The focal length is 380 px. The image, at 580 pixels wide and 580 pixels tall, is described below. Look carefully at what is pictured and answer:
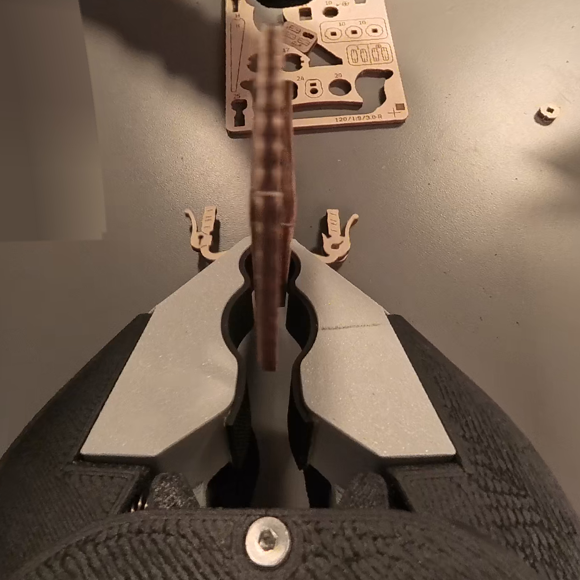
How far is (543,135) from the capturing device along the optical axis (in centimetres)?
18.6

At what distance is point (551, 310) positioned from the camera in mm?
158

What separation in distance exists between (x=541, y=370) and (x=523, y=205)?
0.238ft

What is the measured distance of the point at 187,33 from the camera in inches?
8.36

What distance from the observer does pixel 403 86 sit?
0.198m

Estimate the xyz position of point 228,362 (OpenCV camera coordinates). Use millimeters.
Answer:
(-14, 16, 82)

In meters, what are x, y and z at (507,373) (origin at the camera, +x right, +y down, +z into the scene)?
(0.081, 0.031, 0.150)

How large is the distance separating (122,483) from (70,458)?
1.1cm

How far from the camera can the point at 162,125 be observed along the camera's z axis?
0.191m

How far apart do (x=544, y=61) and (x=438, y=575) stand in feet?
0.803

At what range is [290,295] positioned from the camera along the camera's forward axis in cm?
10.5

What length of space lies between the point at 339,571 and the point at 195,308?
2.56 inches

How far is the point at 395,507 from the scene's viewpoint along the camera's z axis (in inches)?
2.50

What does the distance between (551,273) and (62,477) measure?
0.181 m

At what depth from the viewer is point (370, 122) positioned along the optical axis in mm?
188

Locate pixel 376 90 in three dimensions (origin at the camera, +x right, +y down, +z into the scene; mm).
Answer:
(44, -104, 197)

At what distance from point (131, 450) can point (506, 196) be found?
0.180m

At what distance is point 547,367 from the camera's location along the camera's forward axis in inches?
5.94
